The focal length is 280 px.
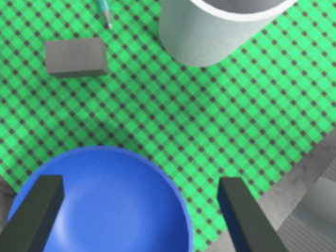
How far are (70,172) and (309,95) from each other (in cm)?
20.9

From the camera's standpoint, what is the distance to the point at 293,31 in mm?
242

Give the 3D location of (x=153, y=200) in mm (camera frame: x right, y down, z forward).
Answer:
(-13, 60, 228)

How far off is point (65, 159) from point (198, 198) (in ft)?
0.37

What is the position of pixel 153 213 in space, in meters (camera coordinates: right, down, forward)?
(-0.013, 0.072, 0.230)

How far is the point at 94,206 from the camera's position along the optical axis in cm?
22.9

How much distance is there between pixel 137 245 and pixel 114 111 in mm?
112

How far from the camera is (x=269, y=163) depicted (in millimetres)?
243

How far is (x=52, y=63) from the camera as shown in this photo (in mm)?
198

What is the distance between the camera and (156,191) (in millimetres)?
221

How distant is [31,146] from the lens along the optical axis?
0.23 metres

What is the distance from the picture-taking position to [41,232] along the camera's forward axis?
8.8 centimetres

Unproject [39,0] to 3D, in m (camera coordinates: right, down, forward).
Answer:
(-0.112, -0.109, 0.225)

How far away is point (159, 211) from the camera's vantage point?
0.23m

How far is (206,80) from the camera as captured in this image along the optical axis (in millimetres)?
237
